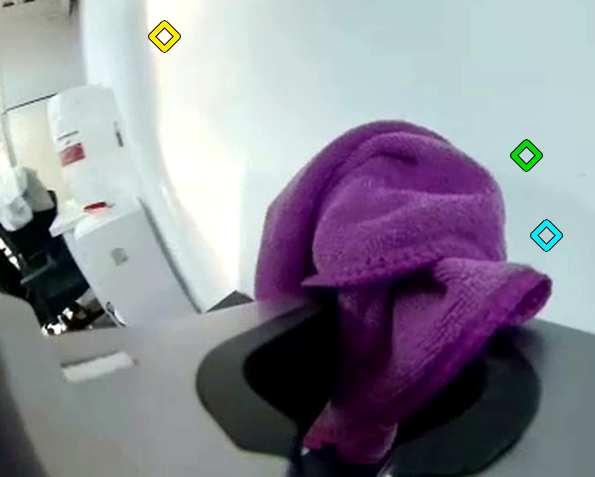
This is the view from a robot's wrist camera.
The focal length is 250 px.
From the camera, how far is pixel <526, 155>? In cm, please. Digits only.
8.5
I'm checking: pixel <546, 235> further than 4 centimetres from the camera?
Yep.
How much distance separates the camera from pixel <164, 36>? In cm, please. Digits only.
30.5
